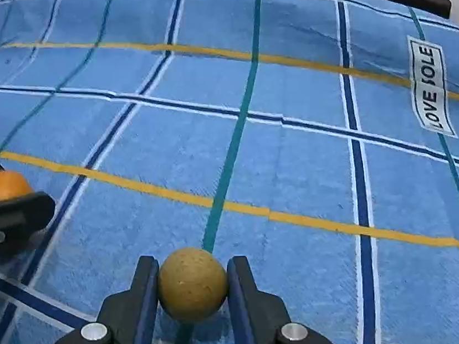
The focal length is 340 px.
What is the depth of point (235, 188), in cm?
17.7
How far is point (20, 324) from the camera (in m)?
0.126
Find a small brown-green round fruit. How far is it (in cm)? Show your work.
Location: (193, 283)
Edges: (193, 247), (193, 322)
Apparent span = 322 - 247 = 75 px
Real span: about 2.6 cm
Distance = focal length * real span / apparent span = 340 * 2.6 / 75 = 11.8 cm
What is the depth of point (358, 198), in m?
0.167
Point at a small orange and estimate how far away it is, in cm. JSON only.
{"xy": [2, 185], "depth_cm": 15.0}
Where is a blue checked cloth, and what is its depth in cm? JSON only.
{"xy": [110, 88], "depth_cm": 25.6}
